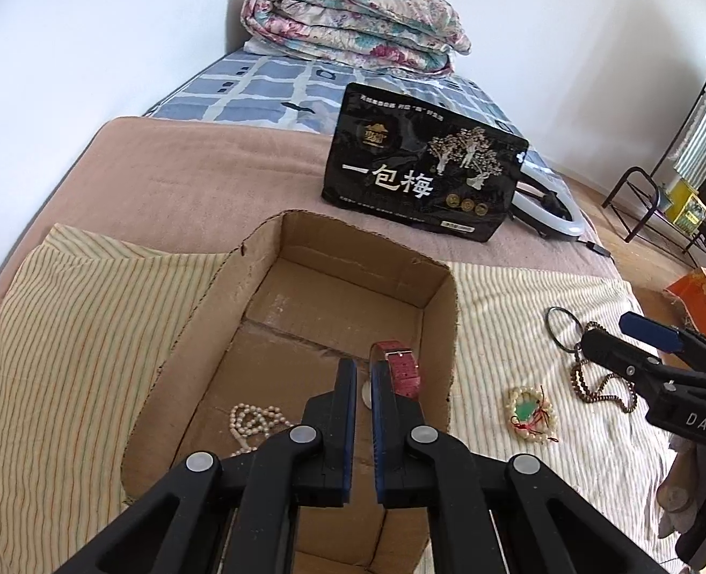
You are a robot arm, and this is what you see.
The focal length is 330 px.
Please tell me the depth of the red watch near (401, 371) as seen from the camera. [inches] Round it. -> 8 inches
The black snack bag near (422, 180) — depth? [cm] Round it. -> 38 centimeters
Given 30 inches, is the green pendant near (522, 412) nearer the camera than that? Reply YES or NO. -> YES
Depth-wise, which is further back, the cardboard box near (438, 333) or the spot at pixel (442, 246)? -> the spot at pixel (442, 246)
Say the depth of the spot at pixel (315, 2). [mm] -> 721 millimeters
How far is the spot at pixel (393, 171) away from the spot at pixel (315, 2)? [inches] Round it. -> 32 inches
